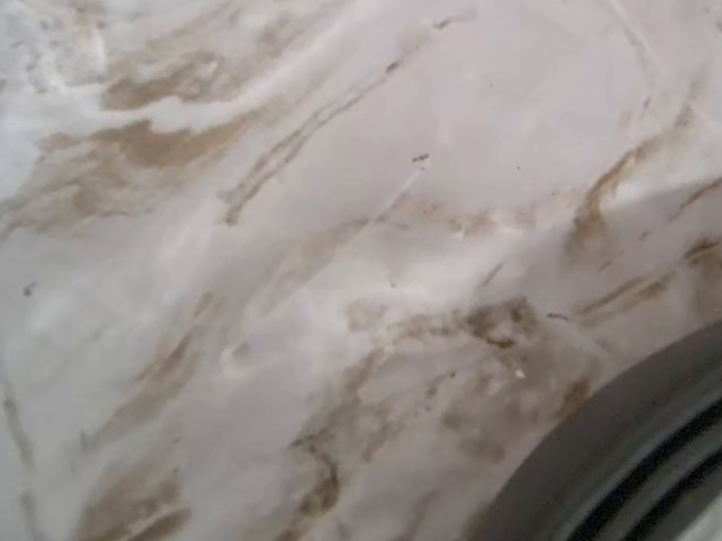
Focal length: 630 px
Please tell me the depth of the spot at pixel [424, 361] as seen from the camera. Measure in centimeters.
10.6
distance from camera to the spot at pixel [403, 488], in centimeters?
10.4
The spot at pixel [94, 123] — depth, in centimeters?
12.7
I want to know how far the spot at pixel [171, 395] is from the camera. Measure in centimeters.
11.5
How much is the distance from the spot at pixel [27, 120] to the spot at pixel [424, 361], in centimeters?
8.7
